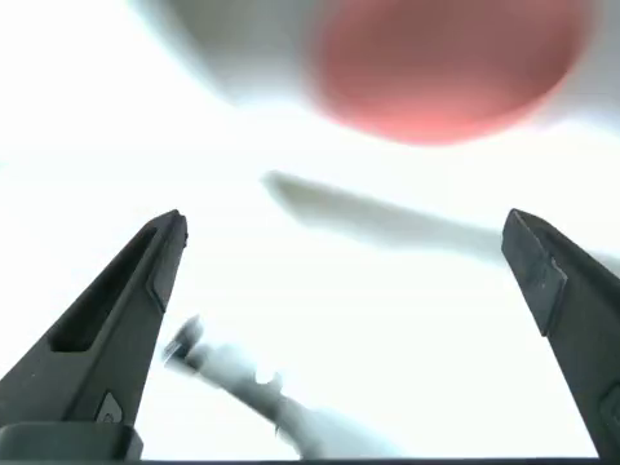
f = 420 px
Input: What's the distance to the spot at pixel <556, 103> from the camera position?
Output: Roughly 25.9 cm
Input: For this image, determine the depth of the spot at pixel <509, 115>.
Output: Roughly 26.9 cm
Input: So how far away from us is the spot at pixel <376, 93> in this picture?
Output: Roughly 28.8 cm
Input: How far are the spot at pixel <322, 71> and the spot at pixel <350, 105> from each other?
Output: Roughly 3.1 cm
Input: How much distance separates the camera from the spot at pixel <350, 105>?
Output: Roughly 29.7 cm
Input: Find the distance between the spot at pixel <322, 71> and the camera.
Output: Roughly 29.7 cm
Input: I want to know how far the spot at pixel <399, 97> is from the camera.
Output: Roughly 28.5 cm
